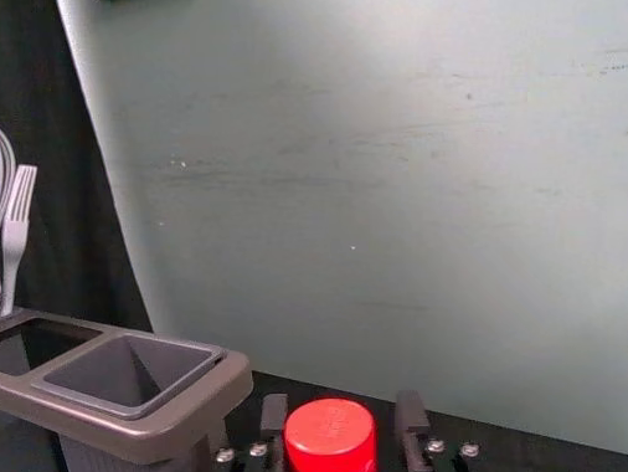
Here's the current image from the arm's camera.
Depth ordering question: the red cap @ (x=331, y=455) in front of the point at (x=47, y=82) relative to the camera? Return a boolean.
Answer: true
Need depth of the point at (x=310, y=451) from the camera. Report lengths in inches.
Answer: 5.4 in
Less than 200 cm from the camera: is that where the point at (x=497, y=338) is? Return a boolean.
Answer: true
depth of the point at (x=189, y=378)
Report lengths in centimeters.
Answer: 18.8 cm
